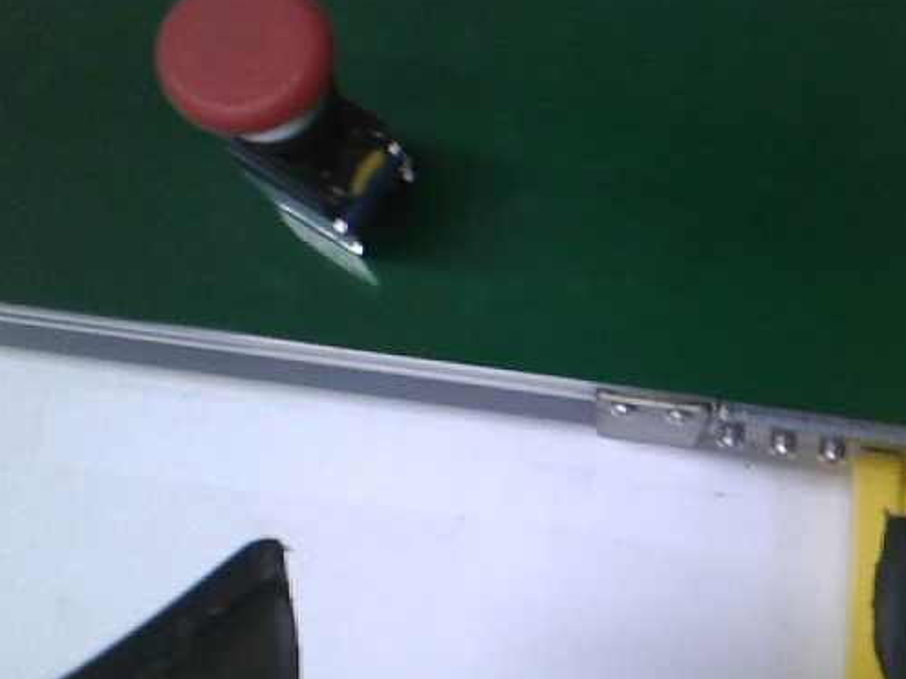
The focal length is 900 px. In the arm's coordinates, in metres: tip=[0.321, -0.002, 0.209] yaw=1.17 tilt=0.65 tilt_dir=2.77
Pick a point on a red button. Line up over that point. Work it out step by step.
Red button: pixel (246, 43)
Spot straight below the gripper: (609, 615)
Error right in the image: about -0.074 m
Error up in the image: about 0.118 m
Image right, in the arm's axes = (cos(yaw), sin(yaw)) = (cos(1.17), sin(1.17)) = (0.390, 0.921)
Image up, in the arm's axes = (-sin(yaw), cos(yaw)) = (-0.921, 0.390)
Move = error right * image right + error up * image up = -0.074 * (0.390, 0.921) + 0.118 * (-0.921, 0.390) = (-0.138, -0.022) m
New position = tip + move = (0.321, -0.002) + (-0.138, -0.022) = (0.183, -0.024) m
Length of the move = sqrt((-0.138)^2 + (-0.022)^2) = 0.140 m
Lined up before the move (within 0.02 m)? 0.140 >= 0.02, so no
